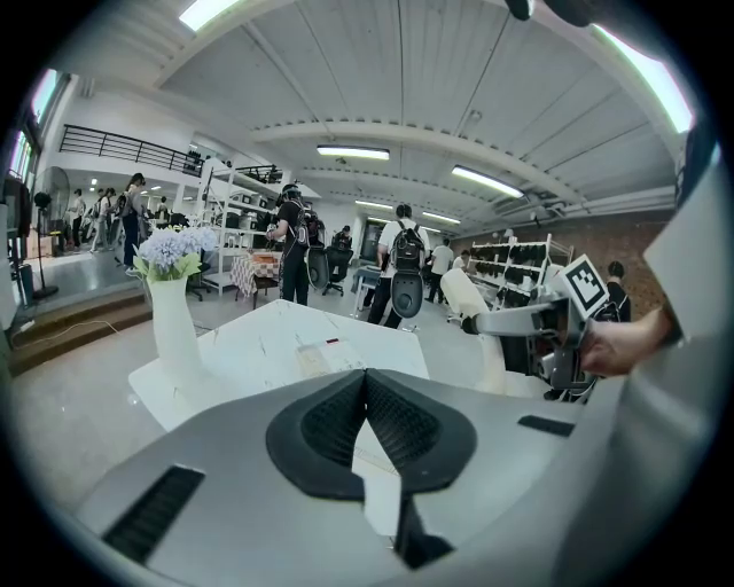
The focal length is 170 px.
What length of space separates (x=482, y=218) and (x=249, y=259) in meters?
5.682

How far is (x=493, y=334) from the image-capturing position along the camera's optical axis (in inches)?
6.78

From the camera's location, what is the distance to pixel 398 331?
0.766 metres

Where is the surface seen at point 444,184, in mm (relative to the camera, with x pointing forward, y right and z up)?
(3360, 1777, 2403)

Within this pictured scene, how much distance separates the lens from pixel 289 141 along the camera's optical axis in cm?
253.6

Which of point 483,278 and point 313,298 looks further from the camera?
point 483,278

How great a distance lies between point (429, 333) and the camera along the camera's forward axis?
2592 millimetres

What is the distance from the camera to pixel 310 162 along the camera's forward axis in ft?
11.517

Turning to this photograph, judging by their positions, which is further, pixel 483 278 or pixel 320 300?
pixel 483 278

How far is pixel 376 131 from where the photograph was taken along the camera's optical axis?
6.170 ft

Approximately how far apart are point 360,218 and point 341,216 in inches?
22.55

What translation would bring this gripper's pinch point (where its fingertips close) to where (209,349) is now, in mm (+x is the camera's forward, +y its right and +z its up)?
(264, -448, -114)

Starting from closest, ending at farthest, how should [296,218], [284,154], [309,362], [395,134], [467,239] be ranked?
[309,362] → [296,218] → [395,134] → [284,154] → [467,239]

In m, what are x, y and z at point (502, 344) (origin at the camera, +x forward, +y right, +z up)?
(0.187, 0.180, -0.072)

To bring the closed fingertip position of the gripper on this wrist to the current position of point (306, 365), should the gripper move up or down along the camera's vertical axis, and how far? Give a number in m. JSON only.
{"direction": "down", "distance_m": 0.121}

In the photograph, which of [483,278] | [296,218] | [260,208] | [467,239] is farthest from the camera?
[467,239]

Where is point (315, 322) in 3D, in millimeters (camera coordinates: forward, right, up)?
(693, -206, -136)

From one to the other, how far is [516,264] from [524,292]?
666 millimetres

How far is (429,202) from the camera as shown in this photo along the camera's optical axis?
449.4cm

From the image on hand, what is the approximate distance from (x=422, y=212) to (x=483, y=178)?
2.774 meters

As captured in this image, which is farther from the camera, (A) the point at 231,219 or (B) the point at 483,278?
(B) the point at 483,278

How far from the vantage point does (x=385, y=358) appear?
0.556 metres

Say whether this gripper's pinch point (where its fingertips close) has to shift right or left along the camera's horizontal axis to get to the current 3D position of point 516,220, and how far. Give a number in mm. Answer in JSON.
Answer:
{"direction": "right", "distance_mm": 3603}

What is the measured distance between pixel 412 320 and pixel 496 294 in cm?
199.6

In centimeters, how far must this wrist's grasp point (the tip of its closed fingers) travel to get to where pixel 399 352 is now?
53.6

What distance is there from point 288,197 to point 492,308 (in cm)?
406.2

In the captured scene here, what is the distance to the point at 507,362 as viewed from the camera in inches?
7.41
